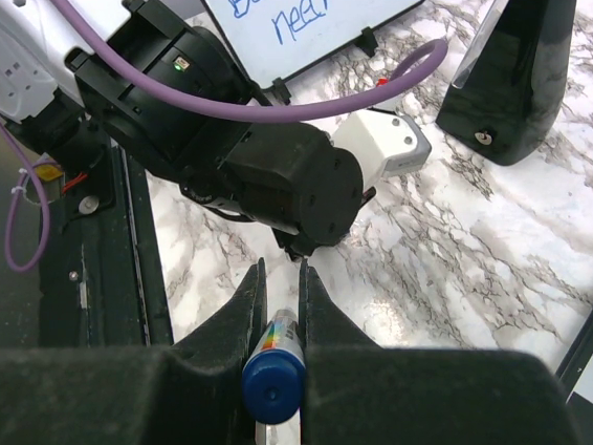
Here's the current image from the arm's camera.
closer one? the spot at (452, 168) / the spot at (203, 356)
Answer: the spot at (203, 356)
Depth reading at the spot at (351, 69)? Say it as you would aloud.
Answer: fifty-nine centimetres
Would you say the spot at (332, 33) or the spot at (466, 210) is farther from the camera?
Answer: the spot at (332, 33)
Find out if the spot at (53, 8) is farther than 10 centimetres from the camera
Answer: yes
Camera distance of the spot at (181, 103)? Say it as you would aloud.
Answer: twenty centimetres
